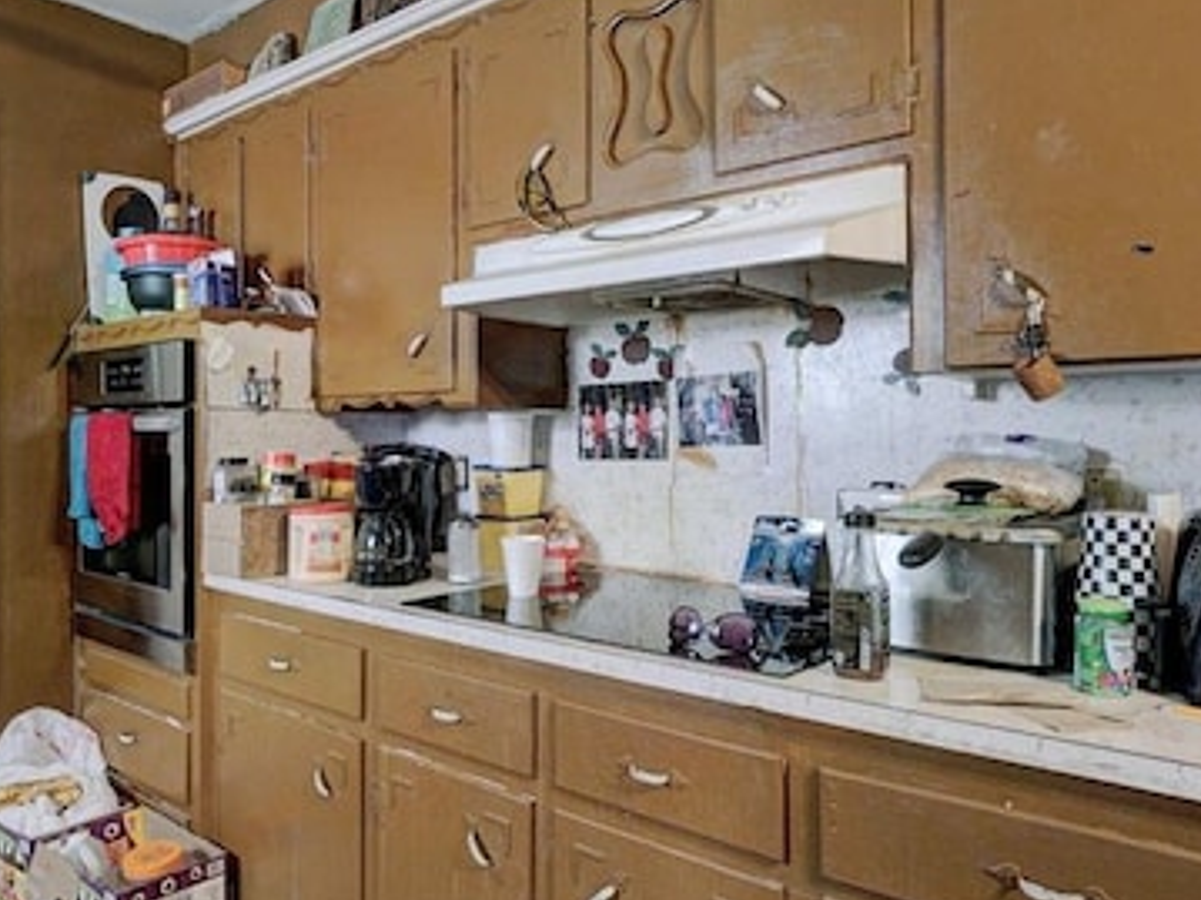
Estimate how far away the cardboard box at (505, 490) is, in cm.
220.3
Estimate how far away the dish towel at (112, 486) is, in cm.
236.5
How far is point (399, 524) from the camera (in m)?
2.146
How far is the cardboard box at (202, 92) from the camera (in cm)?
268.4
